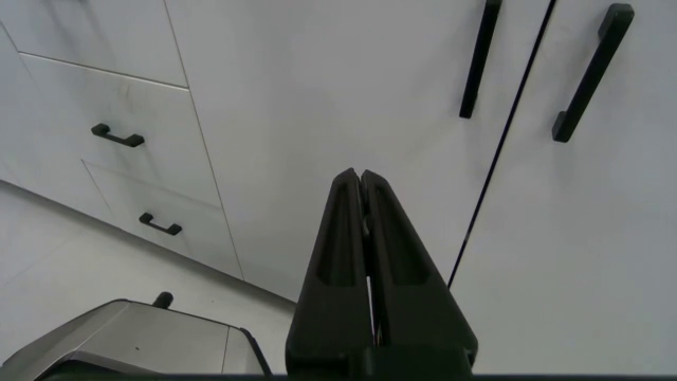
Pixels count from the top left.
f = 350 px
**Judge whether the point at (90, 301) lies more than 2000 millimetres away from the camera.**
no

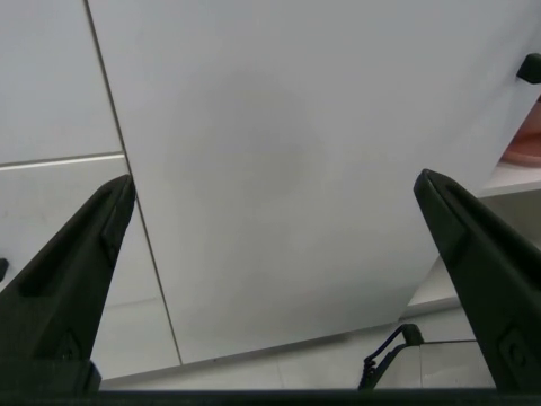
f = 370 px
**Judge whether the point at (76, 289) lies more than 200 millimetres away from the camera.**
no

